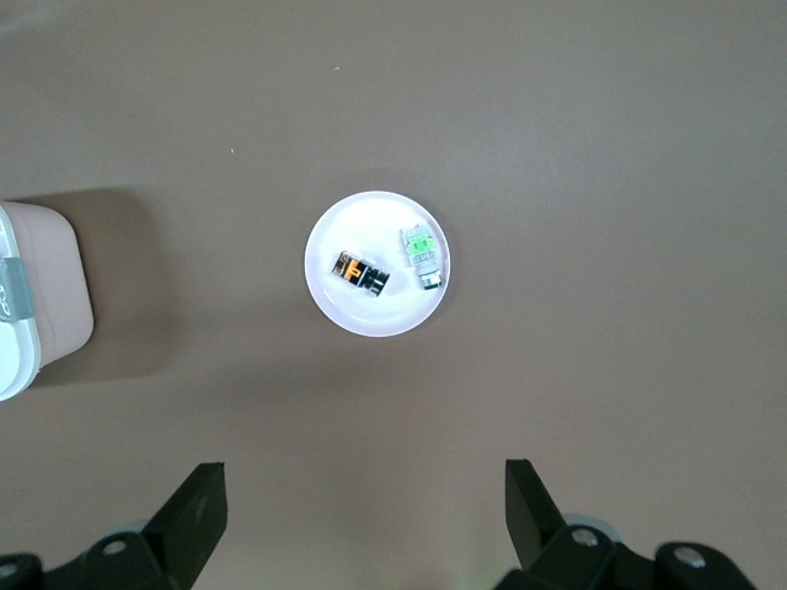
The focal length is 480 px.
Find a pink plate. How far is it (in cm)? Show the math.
Location: (368, 317)
Edge pixels: (304, 264), (450, 264)
Size in pixels = 450 - 304 = 146 px
Actual size ≈ 18.6 cm
Distance from the camera = focal length · actual size / size in pixels = 480 · 18.6 / 146 = 61.2 cm
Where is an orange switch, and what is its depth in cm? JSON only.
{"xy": [358, 274], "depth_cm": 58.5}
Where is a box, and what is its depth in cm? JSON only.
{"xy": [38, 302], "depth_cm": 52.4}
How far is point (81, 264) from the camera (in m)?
0.63
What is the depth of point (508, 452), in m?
0.65
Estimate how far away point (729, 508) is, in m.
0.65
